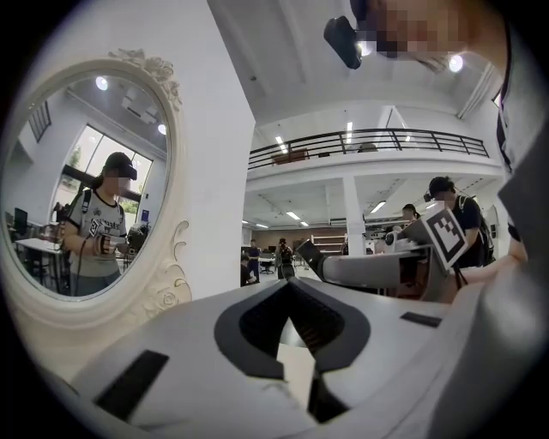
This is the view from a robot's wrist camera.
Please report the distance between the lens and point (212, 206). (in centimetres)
49 centimetres
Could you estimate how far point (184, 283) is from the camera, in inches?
12 inches
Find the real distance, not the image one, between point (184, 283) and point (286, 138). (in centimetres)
402 centimetres
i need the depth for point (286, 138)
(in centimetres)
341 centimetres
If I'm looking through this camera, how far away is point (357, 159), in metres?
2.55 metres
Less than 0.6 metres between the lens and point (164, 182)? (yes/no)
yes
